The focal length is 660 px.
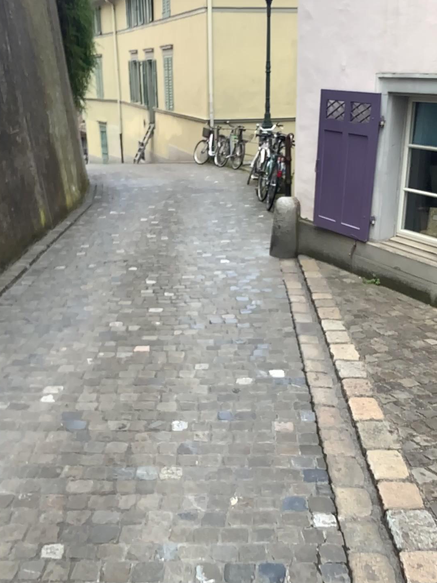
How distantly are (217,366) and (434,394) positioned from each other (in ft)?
3.91

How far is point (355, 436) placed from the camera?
291 cm

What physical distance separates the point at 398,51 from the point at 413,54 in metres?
0.19

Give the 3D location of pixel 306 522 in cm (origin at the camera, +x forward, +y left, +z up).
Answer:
(236, -32, -84)

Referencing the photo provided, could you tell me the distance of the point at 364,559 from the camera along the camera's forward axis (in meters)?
2.17

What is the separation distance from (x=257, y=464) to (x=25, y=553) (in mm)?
999

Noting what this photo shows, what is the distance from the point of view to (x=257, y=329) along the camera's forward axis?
14.2ft

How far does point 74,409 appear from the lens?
3.23 metres

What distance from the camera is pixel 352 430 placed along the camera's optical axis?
2.96 meters

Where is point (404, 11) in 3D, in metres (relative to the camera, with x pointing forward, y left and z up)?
(4.67, -1.31, 1.98)

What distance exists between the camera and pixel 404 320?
440cm

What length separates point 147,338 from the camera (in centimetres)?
417

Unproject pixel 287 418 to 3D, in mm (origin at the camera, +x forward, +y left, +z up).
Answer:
(3144, -336, -613)

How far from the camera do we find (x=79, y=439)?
2.94m

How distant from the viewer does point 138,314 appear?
4.65 m
